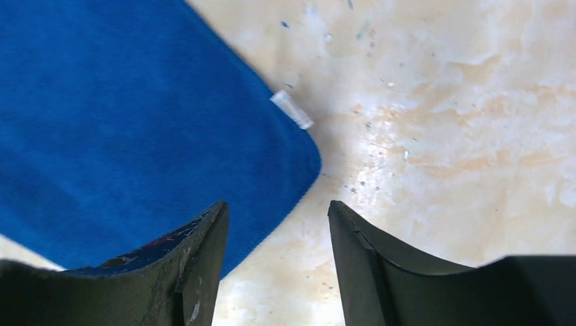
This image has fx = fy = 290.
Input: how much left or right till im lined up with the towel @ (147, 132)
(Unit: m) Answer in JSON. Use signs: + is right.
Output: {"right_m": -0.087}
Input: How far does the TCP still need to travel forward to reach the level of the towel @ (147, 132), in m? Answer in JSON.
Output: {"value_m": 0.057}
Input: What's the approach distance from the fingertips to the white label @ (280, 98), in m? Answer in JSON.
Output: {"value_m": 0.065}
